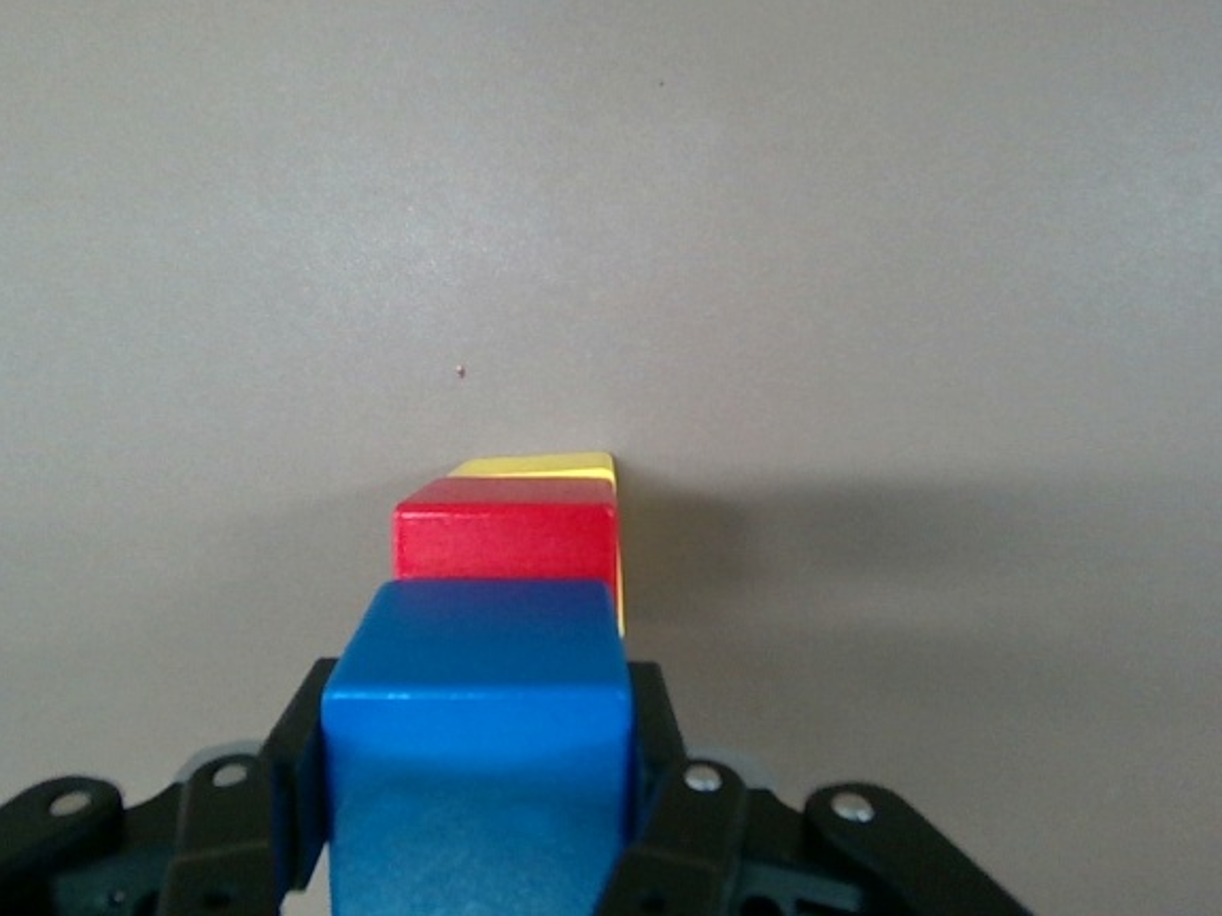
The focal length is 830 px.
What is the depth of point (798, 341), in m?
0.271
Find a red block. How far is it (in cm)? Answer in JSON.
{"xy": [506, 532], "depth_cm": 17.6}
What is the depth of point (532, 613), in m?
0.156
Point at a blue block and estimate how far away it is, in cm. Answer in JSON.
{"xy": [477, 736], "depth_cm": 12.6}
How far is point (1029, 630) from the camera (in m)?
0.271
